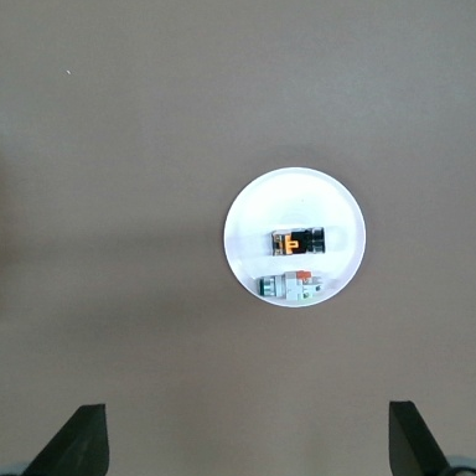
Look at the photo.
I'm curious how wide the plate located at column 291, row 197 is.
A) 11.3 cm
B) 6.9 cm
C) 4.2 cm
D) 18.6 cm

D

The plate located at column 291, row 197 is how far from the camera?
A) 63.3 cm
B) 102.9 cm

A

